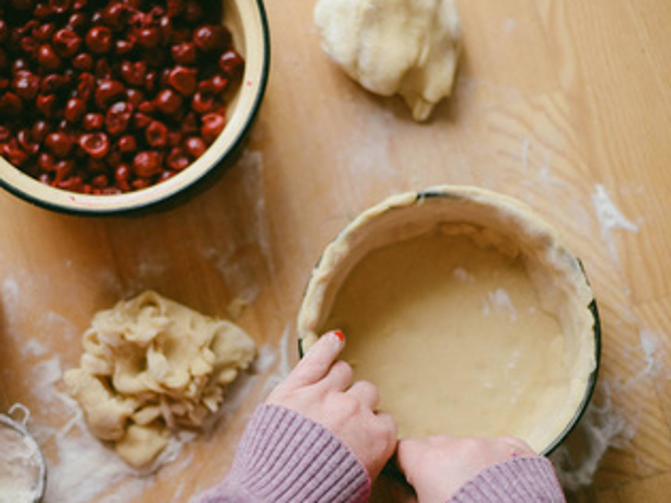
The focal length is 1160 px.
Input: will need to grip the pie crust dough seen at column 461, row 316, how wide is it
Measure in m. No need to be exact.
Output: ~0.19 m
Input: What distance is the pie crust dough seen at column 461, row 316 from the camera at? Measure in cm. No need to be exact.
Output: ~76 cm
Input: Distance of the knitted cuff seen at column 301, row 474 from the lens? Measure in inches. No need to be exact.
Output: ~27 in
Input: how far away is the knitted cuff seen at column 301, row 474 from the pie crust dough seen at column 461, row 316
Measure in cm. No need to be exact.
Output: ~16 cm
